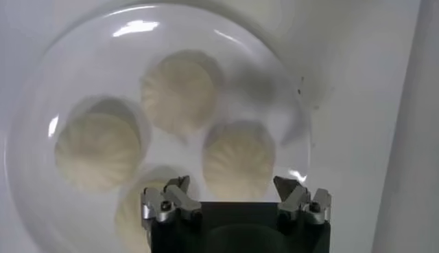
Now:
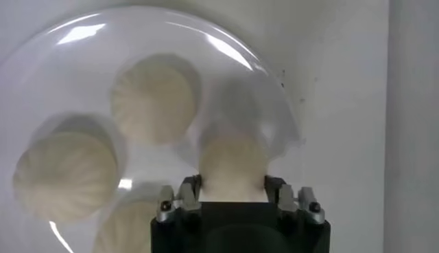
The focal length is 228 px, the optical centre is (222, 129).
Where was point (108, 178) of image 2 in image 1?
[131, 158]
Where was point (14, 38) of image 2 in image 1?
[62, 24]
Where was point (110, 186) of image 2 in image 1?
[133, 165]
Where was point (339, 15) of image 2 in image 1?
[364, 26]
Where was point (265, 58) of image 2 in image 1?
[285, 61]
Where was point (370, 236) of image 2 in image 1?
[363, 239]
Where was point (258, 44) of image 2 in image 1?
[280, 47]
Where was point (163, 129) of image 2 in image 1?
[185, 120]
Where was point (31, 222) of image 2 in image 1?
[65, 186]
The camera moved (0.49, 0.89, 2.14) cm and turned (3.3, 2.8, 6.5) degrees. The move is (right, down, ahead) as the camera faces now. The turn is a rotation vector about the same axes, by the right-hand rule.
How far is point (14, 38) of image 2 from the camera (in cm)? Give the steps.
Match in image 1: (62, 24)
Lens distortion: small
Without the rotation = (62, 24) rotated by (-3.3, -2.8, -6.5) degrees = (38, 55)
Parallax in x = 38 - 14 = 24 px
Pixels from centre = 38 - 222 = -184 px
Depth = (focal length · move right - pixels from centre · move ahead) / parallax = (228 · 0.49 - (-184) · 2.14) / 24 = (111.72 - (-393.76)) / 24 = 505.48 / 24 = 21.1 cm
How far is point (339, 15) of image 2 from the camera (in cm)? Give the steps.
Match in image 1: (364, 26)
Lens distortion: small
Without the rotation = (364, 26) rotated by (-3.3, -2.8, -6.5) degrees = (335, 30)
Parallax in y = 30 - 15 = 15 px
Pixels from centre = 30 - 129 = -99 px
Depth = (focal length · move down - pixels from centre · move ahead) / parallax = (228 · 0.89 - (-99) · 2.14) / 15 = (202.92 - (-211.86)) / 15 = 414.78 / 15 = 27.7 cm
